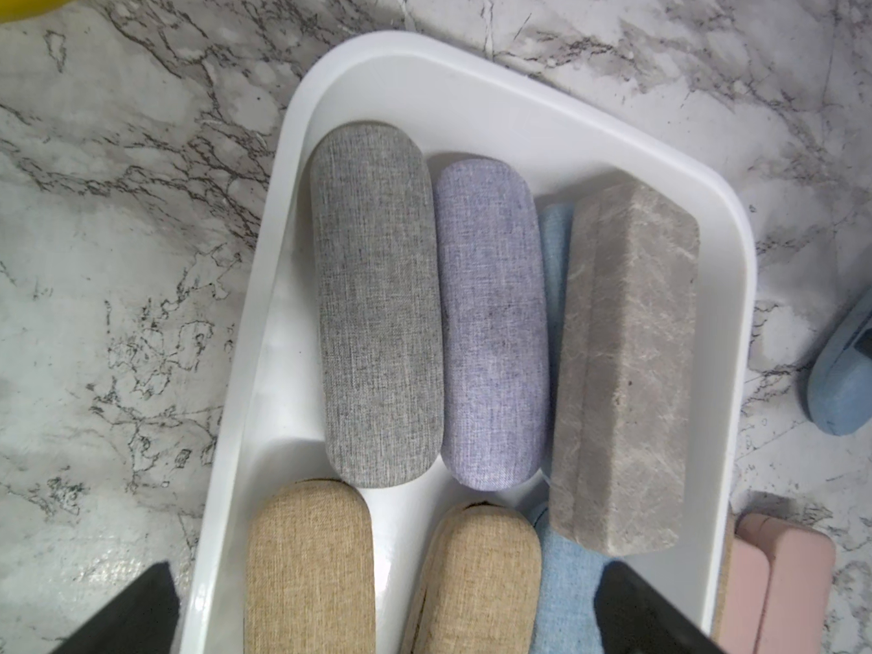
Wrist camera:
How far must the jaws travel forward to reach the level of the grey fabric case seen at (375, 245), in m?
The gripper's remaining advance to be level with the grey fabric case seen at (375, 245) is 0.126 metres.
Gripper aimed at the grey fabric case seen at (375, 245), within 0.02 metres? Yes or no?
No.
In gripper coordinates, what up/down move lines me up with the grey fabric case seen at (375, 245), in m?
For the arm to point straight at the grey fabric case seen at (375, 245), its up/down shift in the end effector's frame is 0.035 metres up.
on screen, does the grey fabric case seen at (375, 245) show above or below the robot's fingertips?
In the picture, the grey fabric case seen at (375, 245) is above the robot's fingertips.
